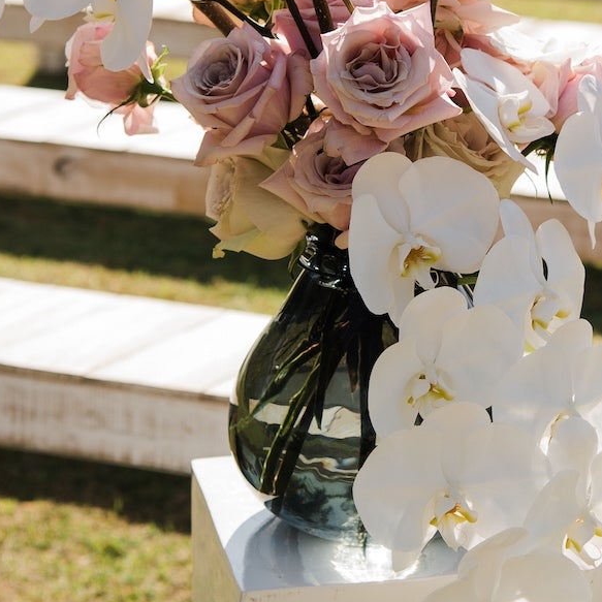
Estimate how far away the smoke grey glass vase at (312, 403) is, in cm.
135.0
